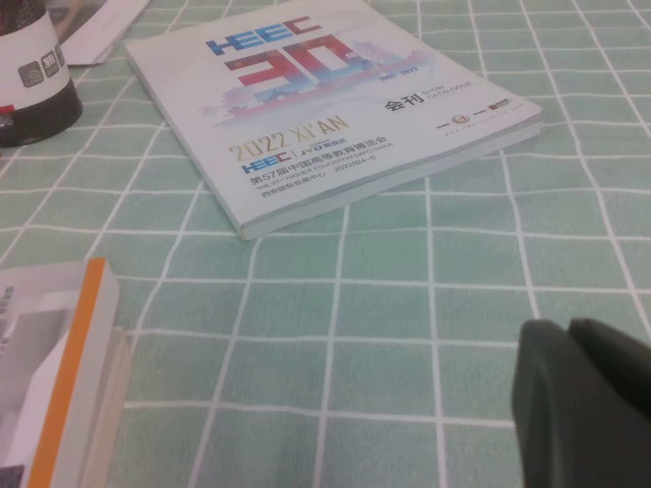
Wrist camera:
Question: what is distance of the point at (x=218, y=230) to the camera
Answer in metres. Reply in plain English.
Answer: 0.356m.

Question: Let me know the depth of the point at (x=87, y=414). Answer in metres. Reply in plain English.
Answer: About 0.232m from the camera.

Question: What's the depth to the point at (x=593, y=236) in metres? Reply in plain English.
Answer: Approximately 0.329m.

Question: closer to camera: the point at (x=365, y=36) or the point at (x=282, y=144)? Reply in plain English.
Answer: The point at (x=282, y=144), it seems.

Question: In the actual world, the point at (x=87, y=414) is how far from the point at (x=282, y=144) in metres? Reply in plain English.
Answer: About 0.222m.

